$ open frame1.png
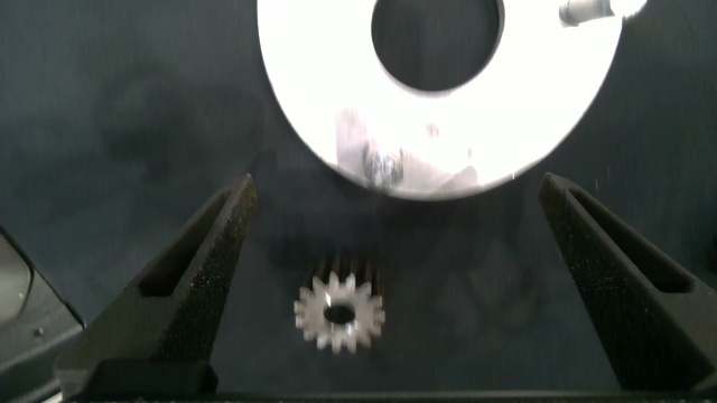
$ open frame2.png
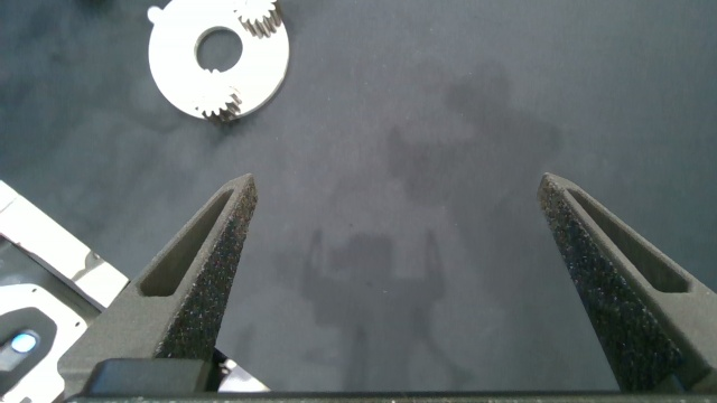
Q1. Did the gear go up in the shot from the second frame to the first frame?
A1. no

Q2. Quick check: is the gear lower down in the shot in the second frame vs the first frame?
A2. no

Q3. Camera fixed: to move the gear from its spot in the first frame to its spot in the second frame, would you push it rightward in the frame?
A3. no

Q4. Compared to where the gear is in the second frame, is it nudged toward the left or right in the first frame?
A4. right

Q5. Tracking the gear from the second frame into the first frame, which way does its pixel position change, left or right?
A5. right

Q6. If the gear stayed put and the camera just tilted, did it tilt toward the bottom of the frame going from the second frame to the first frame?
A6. no

